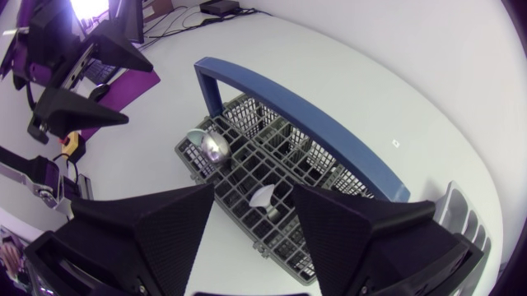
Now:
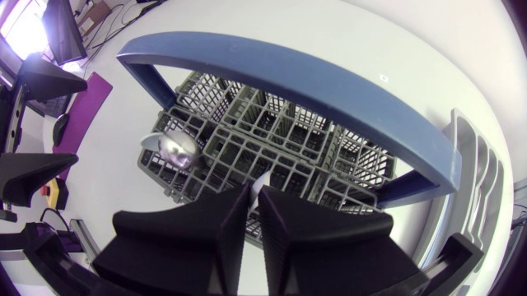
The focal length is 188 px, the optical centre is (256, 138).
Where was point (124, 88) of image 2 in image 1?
[171, 85]
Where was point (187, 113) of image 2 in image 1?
[228, 124]
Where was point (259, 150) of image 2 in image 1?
[274, 167]
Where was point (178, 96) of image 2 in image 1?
[224, 110]
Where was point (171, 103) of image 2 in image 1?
[217, 113]
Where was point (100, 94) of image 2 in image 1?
[147, 81]
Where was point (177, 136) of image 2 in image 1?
[217, 138]
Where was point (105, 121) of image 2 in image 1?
[146, 106]
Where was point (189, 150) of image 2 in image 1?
[222, 151]
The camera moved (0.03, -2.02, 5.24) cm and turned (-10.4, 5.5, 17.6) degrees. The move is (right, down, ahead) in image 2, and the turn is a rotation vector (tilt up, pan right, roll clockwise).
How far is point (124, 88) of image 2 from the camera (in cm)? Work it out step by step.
Match in image 1: (171, 85)
Lens distortion: too large to triangulate
Estimated depth ~ 38.0 cm
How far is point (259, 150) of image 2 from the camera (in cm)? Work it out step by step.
Match in image 1: (274, 167)
Lens distortion: small
Without the rotation = (274, 167) rotated by (10.4, -5.5, -17.6) degrees = (259, 129)
Parallax in y = 129 - 150 = -21 px
Pixels from centre = 129 - 138 = -9 px
Depth = (focal length * move down - pixels from centre * move ahead) / parallax = (188 * (-2.02) - (-9) * 5.24) / (-21) = (-379.76 - (-47.16)) / (-21) = -332.6 / (-21) = 15.8 cm
